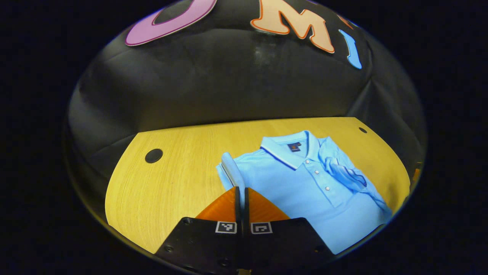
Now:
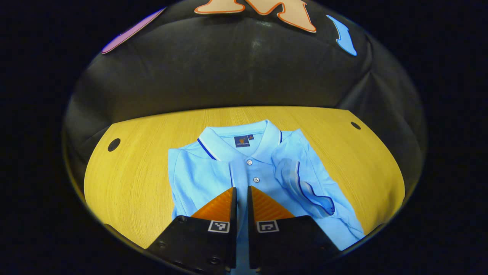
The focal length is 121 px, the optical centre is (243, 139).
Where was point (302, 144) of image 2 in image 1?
[333, 147]
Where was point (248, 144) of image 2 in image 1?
[298, 149]
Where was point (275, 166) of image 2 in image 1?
[323, 162]
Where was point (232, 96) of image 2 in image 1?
[273, 110]
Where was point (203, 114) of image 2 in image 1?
[249, 125]
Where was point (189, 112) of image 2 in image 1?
[234, 124]
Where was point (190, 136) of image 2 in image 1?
[249, 146]
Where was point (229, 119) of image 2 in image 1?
[274, 130]
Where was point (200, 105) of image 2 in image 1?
[244, 118]
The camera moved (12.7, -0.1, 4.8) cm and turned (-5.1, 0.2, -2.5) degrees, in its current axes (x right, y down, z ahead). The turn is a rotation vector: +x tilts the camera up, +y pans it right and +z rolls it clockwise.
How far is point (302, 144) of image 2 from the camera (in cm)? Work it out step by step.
Match in image 1: (333, 147)
Lens distortion: too large to triangulate
Estimated depth ~ 21.8 cm
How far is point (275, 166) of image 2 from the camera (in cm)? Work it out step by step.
Match in image 1: (323, 162)
Lens distortion: too large to triangulate
Estimated depth ~ 18.4 cm
